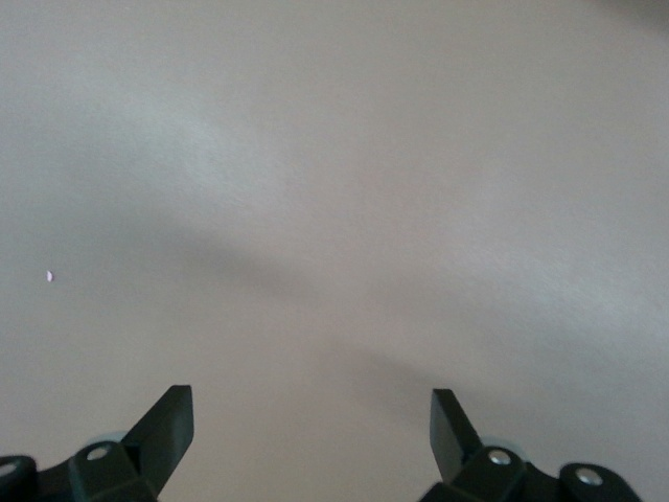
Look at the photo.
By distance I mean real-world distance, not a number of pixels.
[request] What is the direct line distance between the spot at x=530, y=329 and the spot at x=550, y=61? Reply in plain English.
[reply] approx 211 mm
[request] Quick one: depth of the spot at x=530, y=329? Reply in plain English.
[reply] I'd say 325 mm.
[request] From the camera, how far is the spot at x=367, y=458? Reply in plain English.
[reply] Close to 340 mm.
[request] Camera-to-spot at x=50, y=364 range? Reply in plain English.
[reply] I'd estimate 351 mm.
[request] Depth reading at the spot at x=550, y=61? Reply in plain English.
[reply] Approximately 311 mm.
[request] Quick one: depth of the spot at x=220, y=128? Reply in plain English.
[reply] It's 329 mm away.
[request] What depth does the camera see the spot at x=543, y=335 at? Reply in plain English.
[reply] Its depth is about 324 mm.
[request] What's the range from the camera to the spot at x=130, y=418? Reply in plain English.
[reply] Roughly 350 mm from the viewpoint.
